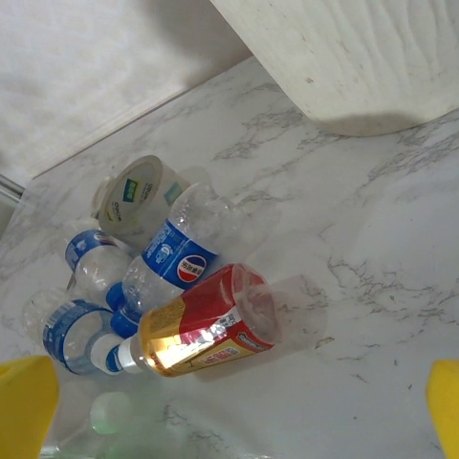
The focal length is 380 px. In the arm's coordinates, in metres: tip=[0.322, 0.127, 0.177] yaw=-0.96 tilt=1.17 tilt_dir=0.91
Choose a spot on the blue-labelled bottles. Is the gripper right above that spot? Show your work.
Blue-labelled bottles: at (173, 258)
Spot straight below the gripper: (416, 452)
Offset right in the picture ≈ -0.145 m
Offset up in the picture ≈ 0.147 m
Picture right, in the arm's axes = (cos(yaw), sin(yaw)) = (cos(-0.96), sin(-0.96)) = (0.574, -0.819)
Picture up, in the arm's axes = (-sin(yaw), cos(yaw)) = (0.819, 0.574)
Move = offset right × picture right + offset up × picture up = -0.145 × (0.574, -0.819) + 0.147 × (0.819, 0.574) = (0.037, 0.203) m
Goal = tip + move = (0.322, 0.127) + (0.037, 0.203) = (0.359, 0.330) m
Length of the move = √(0.037² + 0.203²) = 0.206 m
Lined up (within 0.02 m)? 0.206 ≥ 0.02, so no
